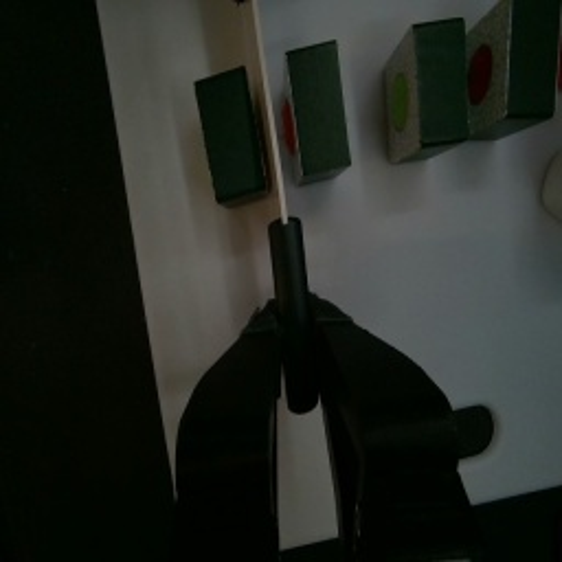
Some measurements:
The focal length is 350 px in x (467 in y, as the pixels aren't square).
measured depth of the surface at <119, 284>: 17.4 cm.
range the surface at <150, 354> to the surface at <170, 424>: 2.9 cm.
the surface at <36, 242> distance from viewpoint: 17.1 cm.
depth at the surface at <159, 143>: 17.2 cm.
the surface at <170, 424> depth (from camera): 17.8 cm.
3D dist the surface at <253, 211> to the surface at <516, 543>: 20.2 cm.
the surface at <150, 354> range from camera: 17.6 cm.
